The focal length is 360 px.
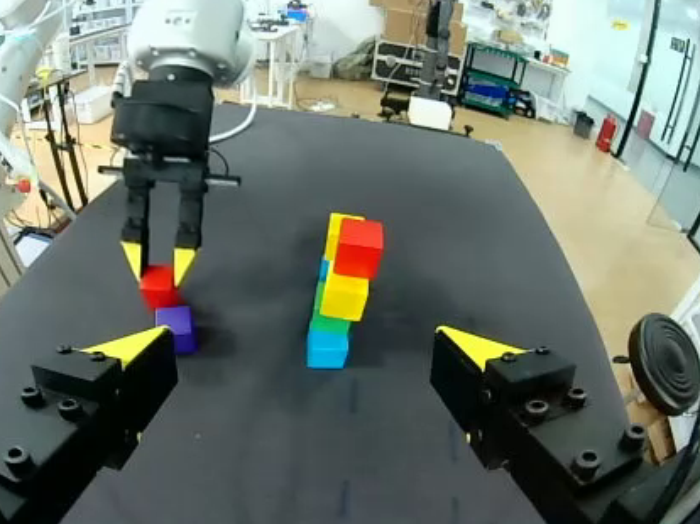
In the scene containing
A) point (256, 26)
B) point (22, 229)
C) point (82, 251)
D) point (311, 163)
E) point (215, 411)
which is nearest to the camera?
point (215, 411)

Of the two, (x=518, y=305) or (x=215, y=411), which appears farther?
(x=518, y=305)

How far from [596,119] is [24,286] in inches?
222.07

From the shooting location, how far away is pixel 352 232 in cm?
24.7

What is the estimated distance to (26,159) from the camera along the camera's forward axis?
0.413 metres

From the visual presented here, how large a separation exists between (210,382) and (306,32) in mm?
4125

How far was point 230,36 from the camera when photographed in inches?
10.11

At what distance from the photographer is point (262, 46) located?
126.88 inches

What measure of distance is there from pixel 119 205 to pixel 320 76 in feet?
13.105

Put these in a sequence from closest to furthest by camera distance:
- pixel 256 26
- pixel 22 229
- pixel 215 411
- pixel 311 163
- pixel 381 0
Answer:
1. pixel 215 411
2. pixel 311 163
3. pixel 22 229
4. pixel 256 26
5. pixel 381 0

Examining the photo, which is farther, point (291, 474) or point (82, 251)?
point (82, 251)

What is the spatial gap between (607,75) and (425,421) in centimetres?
546.6

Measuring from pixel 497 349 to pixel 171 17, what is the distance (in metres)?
0.318

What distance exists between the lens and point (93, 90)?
2.252 m

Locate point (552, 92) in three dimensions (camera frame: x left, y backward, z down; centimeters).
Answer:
(-283.5, -391.3, -216.6)

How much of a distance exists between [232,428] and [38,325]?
0.222 m

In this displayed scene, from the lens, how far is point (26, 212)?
53.50 inches

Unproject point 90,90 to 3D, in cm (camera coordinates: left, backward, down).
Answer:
(227.8, -225.9, -143.7)

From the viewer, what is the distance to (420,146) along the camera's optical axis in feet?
2.202

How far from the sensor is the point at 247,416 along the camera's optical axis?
252 millimetres

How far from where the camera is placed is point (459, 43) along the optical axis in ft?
10.549

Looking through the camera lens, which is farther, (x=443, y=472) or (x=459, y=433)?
(x=459, y=433)

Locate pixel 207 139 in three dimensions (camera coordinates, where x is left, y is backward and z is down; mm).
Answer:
(118, -266, -100)
